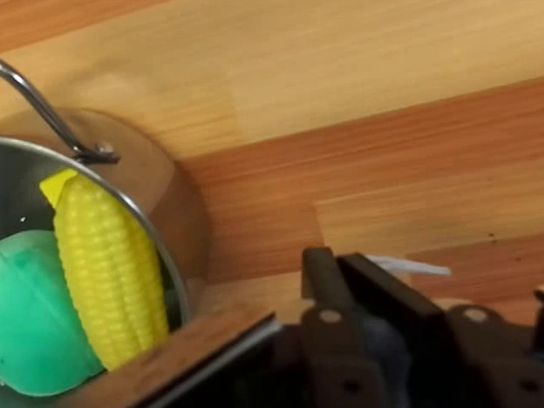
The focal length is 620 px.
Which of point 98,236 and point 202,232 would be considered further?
point 202,232

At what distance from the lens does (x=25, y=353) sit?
9.51 inches

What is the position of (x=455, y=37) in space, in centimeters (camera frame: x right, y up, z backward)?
(6.4, 5.8, -22.4)

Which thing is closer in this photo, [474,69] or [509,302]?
[474,69]

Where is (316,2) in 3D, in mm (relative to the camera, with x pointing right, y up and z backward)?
(16, 72, -227)

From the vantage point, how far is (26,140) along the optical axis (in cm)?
20.1

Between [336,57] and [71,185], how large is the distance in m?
0.11

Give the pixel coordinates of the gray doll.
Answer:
(385,355)

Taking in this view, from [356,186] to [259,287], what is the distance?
0.214ft

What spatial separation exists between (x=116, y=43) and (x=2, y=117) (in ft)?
0.21

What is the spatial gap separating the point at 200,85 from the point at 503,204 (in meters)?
0.13

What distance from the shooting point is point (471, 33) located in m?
0.22

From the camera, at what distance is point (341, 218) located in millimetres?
259

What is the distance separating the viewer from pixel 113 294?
0.22 meters

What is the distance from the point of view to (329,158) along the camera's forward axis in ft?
0.82

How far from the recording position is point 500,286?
0.851 ft

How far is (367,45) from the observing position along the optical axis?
23.0 centimetres
